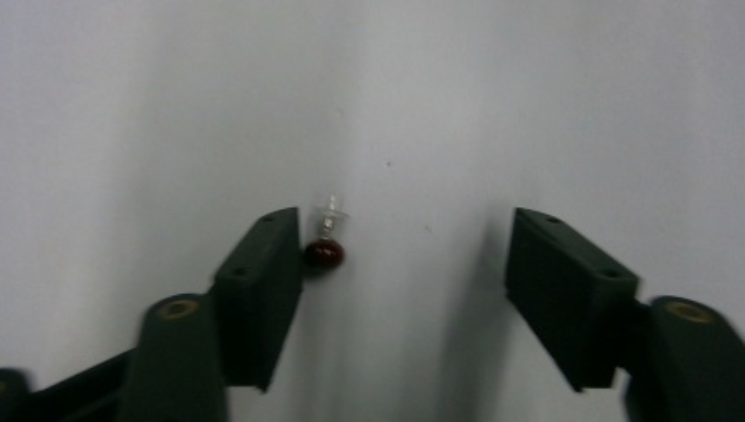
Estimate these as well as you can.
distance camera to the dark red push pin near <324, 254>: 11 cm.
